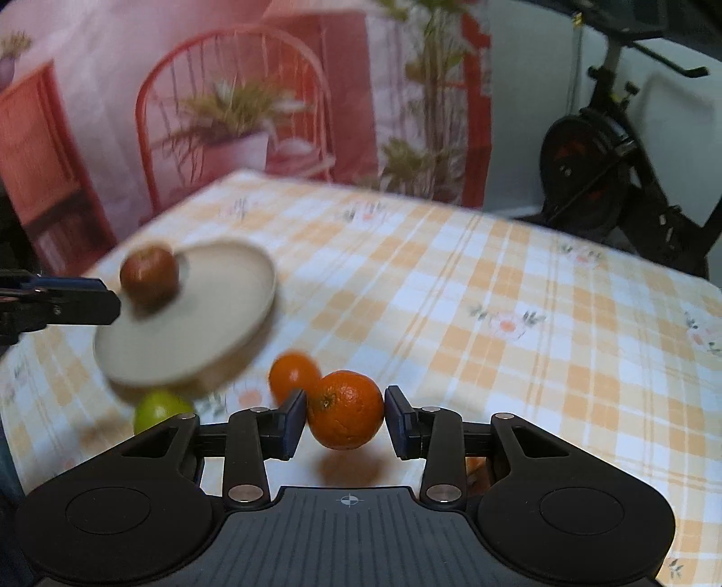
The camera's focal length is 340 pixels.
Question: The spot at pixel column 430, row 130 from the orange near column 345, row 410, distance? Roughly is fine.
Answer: Looks like 85cm.

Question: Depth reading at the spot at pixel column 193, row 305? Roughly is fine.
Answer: I'd estimate 31cm.

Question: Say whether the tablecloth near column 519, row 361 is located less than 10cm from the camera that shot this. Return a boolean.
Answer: False

